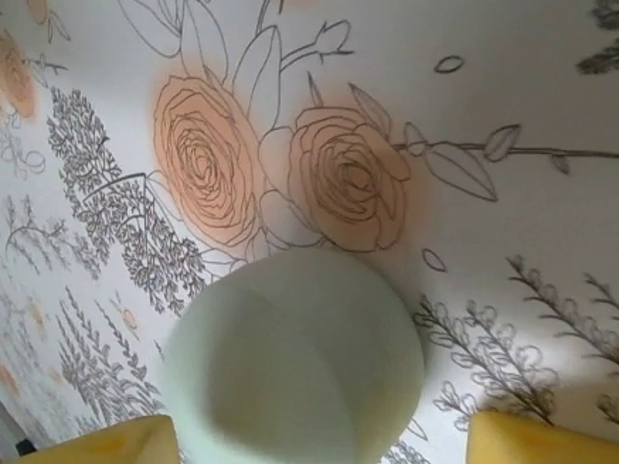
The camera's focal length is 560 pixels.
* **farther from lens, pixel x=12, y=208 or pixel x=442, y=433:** pixel x=12, y=208
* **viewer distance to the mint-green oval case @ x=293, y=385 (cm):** 8
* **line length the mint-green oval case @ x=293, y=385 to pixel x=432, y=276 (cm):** 3
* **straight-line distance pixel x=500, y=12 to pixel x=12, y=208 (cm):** 24
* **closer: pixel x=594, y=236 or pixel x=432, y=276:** pixel x=594, y=236
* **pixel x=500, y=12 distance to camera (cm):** 6
